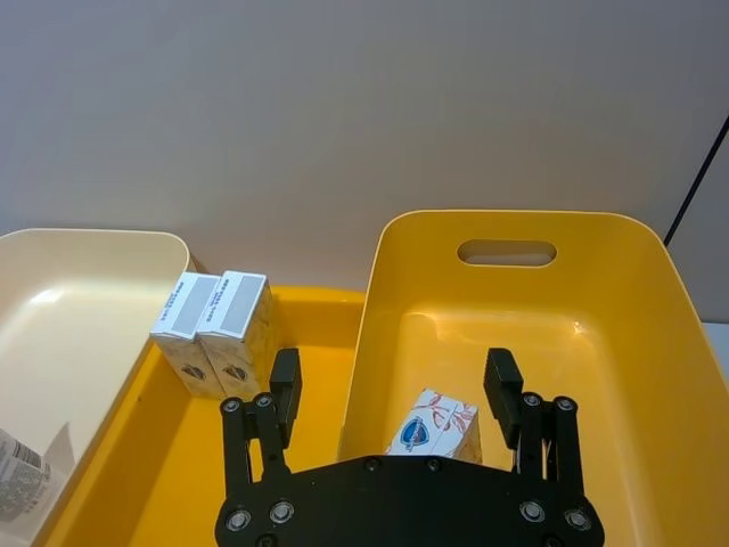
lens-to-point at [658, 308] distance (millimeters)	306
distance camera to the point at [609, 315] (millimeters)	375
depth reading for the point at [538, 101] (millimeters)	284
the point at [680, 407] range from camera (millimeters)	273
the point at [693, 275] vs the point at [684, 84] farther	point at [693, 275]
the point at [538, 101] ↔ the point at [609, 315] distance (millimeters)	196
